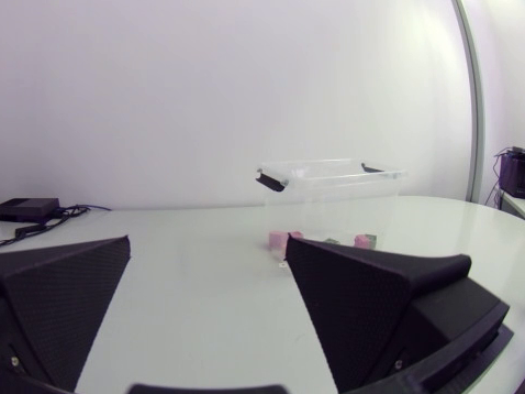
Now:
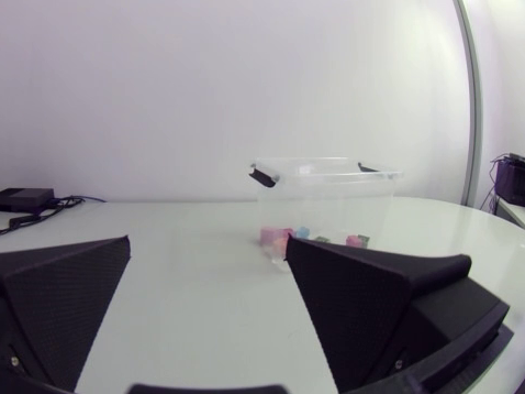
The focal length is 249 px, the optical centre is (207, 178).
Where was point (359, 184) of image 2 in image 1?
[365, 185]
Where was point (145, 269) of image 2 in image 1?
[154, 276]
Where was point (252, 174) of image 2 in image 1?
[258, 179]
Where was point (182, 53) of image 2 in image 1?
[184, 59]
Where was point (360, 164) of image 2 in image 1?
[364, 165]
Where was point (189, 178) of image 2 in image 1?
[194, 185]
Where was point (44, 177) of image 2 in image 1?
[49, 187]
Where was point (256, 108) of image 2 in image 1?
[259, 112]
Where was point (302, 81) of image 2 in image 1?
[304, 84]
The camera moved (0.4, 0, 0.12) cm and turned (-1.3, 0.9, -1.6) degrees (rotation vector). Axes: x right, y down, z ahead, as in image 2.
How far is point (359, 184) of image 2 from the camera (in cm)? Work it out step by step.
Same point in image 1: (365, 185)
Lens distortion: too large to triangulate
Depth by eye ≈ 36.0 cm
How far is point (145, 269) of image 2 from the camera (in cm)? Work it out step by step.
Same point in image 1: (154, 276)
Lens distortion: too large to triangulate
Depth by eye ≈ 42.1 cm
